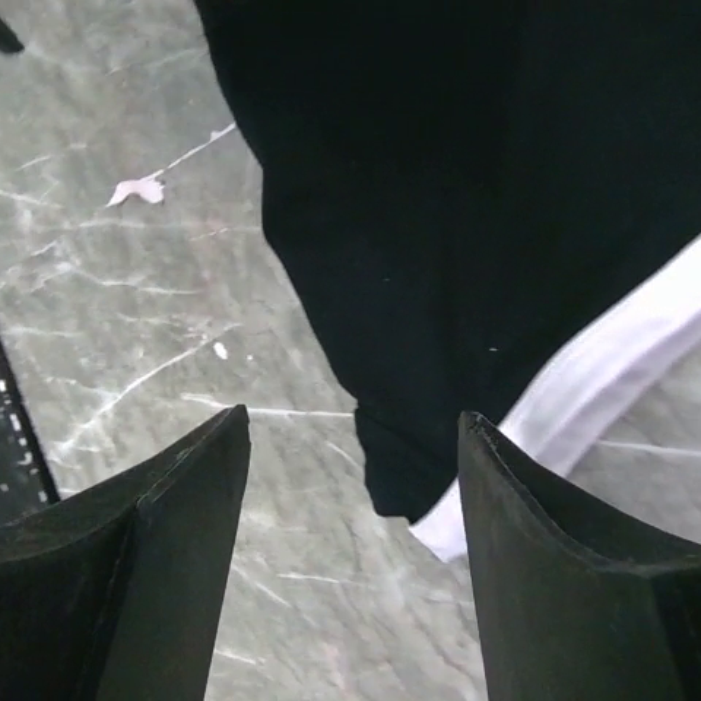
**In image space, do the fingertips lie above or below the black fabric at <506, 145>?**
below

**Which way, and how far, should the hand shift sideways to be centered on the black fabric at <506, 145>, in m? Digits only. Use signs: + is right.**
+0.050

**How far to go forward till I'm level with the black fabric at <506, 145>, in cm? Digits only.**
10.9

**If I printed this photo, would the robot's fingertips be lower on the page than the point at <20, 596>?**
no

